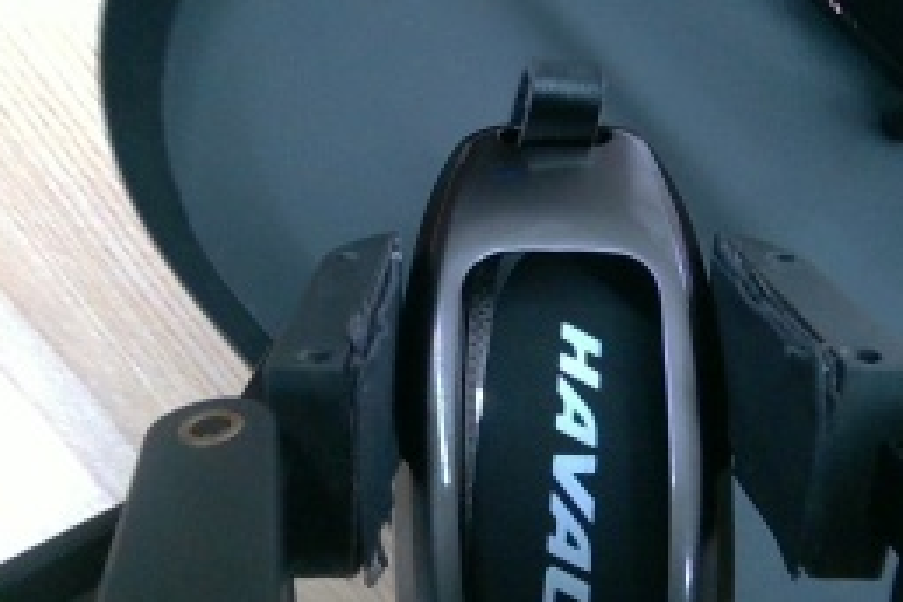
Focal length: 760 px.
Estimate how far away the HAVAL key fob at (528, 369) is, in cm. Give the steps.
Real size ≈ 3.6 cm
Opposite edges: (400, 369), (708, 369)
Apparent size = 708 − 400 = 308 px
Depth = focal length × real size / apparent size = 760 × 3.6 / 308 = 8.9 cm
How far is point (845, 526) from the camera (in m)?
0.072
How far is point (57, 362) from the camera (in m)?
0.166
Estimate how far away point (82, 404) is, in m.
0.165
